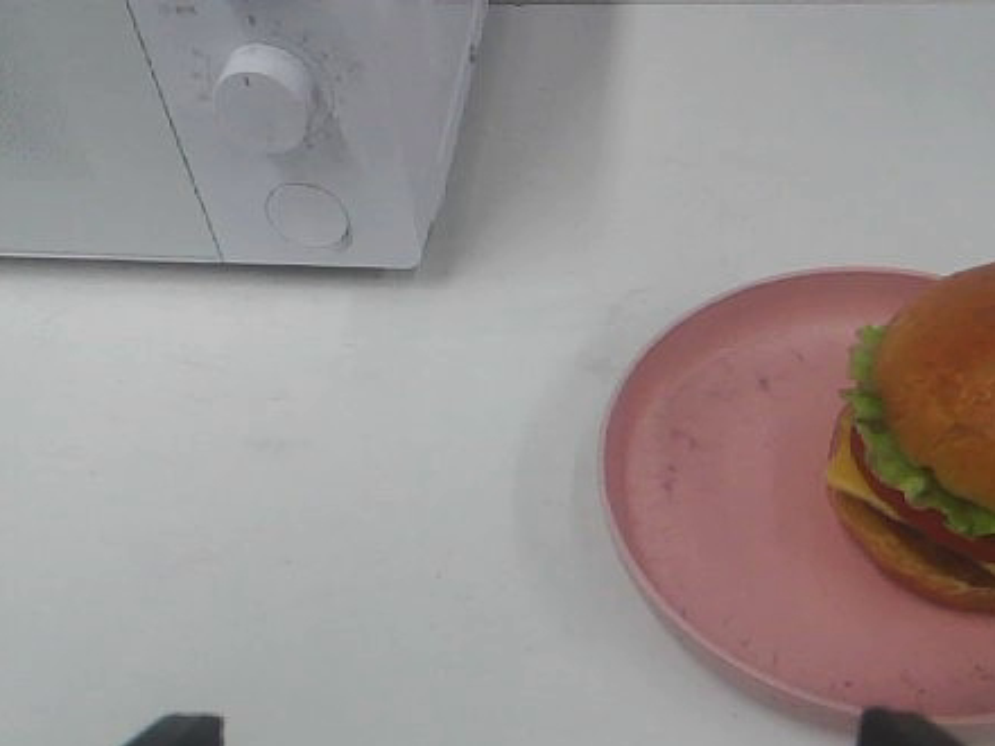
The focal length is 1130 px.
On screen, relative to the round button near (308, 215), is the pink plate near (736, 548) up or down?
Down

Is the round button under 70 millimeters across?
Yes

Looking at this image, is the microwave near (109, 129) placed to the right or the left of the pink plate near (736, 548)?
Left

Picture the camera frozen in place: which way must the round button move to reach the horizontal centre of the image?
Right

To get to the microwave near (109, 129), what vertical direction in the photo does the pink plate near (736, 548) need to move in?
Up

